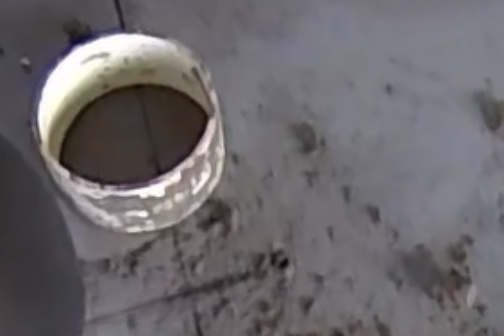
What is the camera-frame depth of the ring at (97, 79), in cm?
68.3
